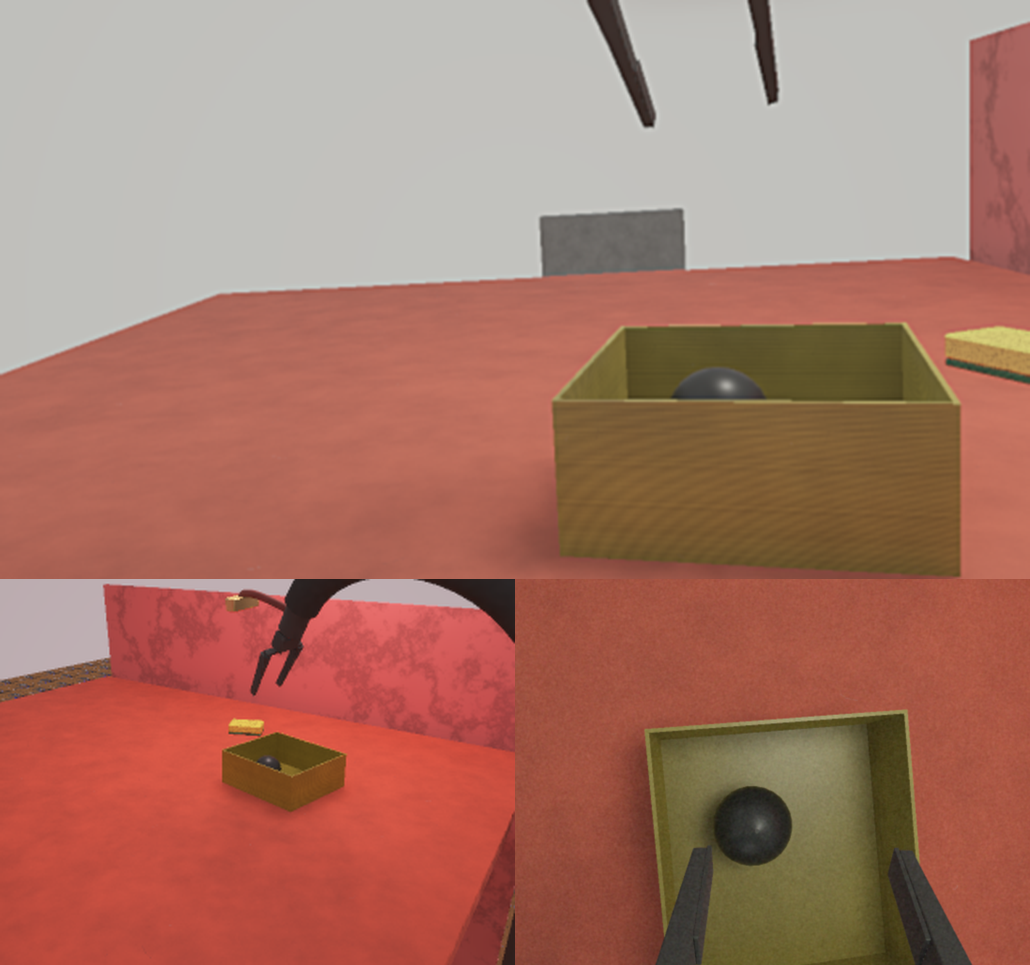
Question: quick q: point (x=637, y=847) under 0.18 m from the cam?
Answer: Nope

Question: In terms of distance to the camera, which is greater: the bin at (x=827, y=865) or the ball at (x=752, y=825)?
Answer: bin

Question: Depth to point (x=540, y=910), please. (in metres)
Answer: 0.325

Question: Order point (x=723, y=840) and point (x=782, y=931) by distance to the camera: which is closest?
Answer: point (x=723, y=840)

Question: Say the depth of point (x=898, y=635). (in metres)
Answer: 0.364

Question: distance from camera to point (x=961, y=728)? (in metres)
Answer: 0.373

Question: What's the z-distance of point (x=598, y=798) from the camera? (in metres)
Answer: 0.330

